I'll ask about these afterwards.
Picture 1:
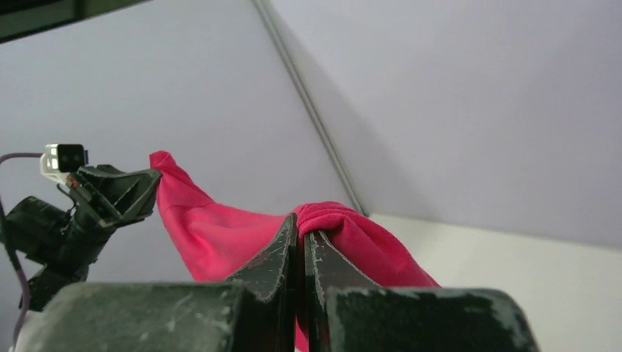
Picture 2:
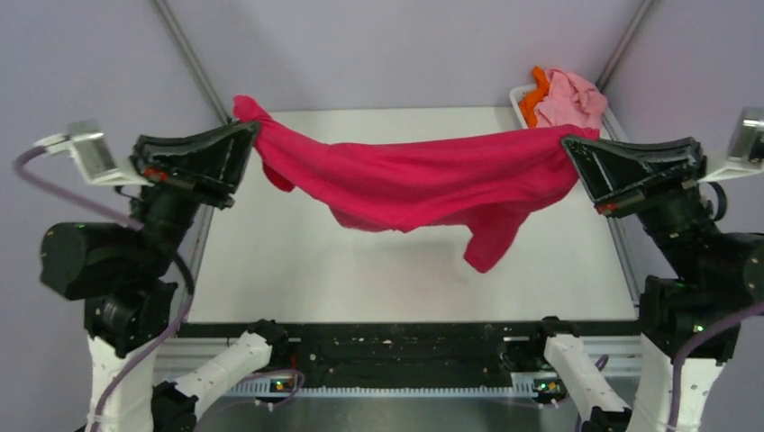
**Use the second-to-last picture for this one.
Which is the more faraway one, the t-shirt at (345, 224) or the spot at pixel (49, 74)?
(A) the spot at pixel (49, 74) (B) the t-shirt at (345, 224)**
(A)

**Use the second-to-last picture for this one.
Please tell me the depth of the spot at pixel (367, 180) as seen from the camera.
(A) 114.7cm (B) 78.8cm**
(A)

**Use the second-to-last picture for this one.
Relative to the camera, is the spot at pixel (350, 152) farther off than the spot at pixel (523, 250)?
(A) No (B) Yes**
(B)

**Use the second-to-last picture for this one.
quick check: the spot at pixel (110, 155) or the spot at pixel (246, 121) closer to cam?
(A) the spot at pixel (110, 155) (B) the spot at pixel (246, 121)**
(A)

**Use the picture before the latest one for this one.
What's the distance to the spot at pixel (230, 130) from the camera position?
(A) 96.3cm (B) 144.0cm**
(A)

